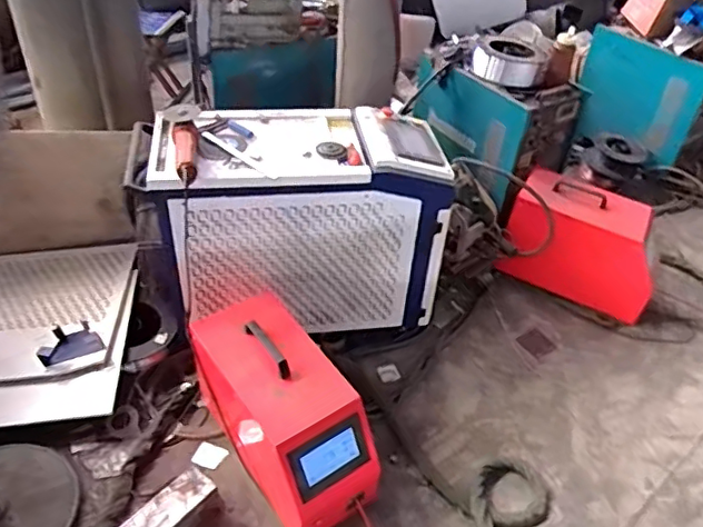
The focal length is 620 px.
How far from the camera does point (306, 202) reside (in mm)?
1725

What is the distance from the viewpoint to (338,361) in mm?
2093

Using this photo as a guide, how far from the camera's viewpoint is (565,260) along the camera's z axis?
224.0 cm

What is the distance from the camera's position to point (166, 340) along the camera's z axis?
1.939 meters

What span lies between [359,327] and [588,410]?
786mm

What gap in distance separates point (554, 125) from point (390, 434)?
4.389ft

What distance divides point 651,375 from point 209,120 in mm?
1655

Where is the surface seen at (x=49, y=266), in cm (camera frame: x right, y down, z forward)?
(-103.7, 1.0, 213.8)

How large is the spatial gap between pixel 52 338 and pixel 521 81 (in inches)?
73.65

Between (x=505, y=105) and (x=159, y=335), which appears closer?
(x=159, y=335)

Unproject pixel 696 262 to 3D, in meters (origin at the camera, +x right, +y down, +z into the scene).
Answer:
(1.439, -0.002, 2.566)

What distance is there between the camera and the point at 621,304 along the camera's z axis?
225.4 cm

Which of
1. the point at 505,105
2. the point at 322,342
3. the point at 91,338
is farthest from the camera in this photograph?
the point at 505,105

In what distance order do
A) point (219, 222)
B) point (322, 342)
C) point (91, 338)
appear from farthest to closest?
1. point (322, 342)
2. point (91, 338)
3. point (219, 222)

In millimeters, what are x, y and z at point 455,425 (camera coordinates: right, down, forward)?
(319, 497, 1891)

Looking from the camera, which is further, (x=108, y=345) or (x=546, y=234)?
(x=546, y=234)

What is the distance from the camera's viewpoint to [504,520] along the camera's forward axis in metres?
1.662

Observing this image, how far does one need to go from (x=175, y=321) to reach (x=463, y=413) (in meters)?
0.945

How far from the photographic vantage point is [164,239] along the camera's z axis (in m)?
1.805

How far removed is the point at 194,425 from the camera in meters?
1.821

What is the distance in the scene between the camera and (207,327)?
1.656 metres

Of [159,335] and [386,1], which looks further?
[386,1]

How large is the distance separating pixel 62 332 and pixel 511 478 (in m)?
1.392
